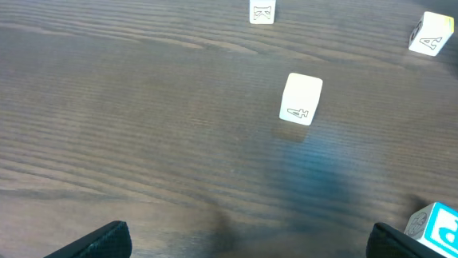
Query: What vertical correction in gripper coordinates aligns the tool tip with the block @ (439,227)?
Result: The TCP, moving up or down in the gripper's frame to center on the block @ (439,227), needs to go 1.7 inches down.
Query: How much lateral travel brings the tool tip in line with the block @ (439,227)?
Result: Laterally, the block @ (439,227) lies away from the gripper tips by 4.7 inches to the right.
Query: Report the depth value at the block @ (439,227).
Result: The distance from the camera to the block @ (439,227) is 6.2 inches.
